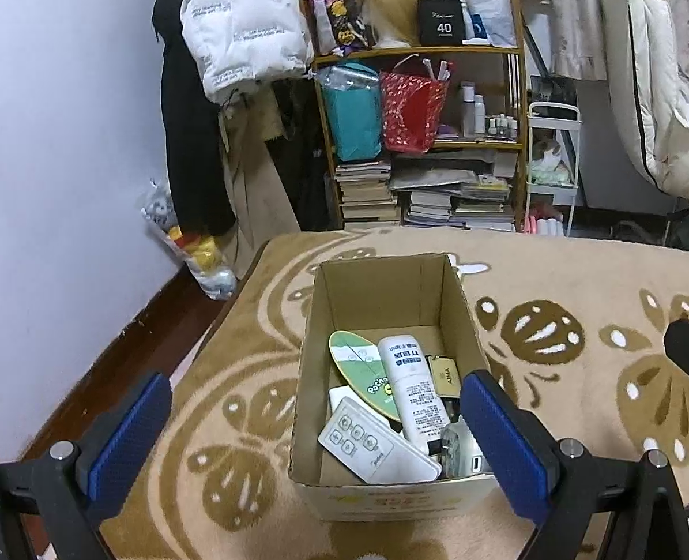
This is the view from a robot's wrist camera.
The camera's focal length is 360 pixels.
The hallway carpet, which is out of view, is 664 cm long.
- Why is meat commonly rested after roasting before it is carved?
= Resting allows the meat to retain more of its juices when it is carved.
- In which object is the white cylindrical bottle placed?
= In the open cardboard box
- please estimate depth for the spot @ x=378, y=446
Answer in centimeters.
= 26.8
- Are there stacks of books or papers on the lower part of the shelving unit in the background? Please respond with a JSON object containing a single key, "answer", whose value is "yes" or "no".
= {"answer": "yes"}
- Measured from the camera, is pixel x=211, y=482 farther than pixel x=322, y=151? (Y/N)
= N
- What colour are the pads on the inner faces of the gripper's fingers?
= The pads on the gripper's fingers are blue.
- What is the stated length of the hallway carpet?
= 664 cm
